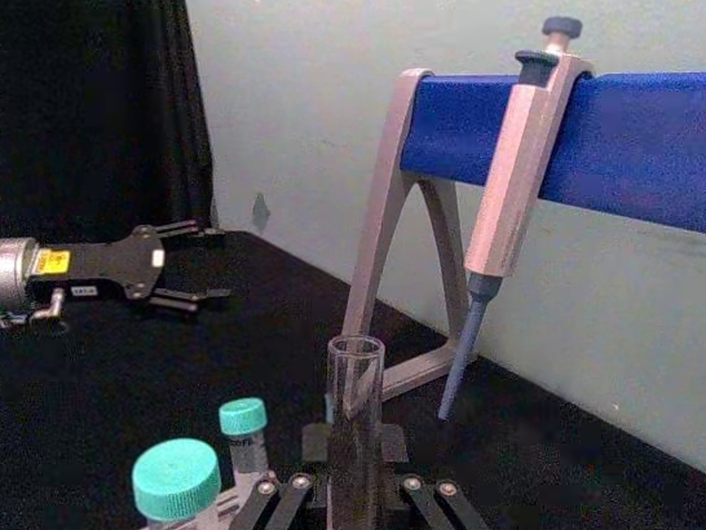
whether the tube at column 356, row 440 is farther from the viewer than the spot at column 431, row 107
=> No
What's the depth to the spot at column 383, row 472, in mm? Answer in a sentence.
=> From the lens, the spot at column 383, row 472 is about 141 mm away.
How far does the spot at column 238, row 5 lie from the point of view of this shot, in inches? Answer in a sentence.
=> The spot at column 238, row 5 lies at roughly 30.3 in from the camera.
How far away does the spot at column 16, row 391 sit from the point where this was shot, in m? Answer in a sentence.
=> The spot at column 16, row 391 has a depth from the camera of 0.457 m.
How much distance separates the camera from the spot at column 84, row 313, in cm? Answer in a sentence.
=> From the lens, the spot at column 84, row 313 is about 61.5 cm away.
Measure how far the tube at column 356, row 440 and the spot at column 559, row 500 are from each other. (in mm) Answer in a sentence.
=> Measured point to point, the tube at column 356, row 440 and the spot at column 559, row 500 are 268 mm apart.
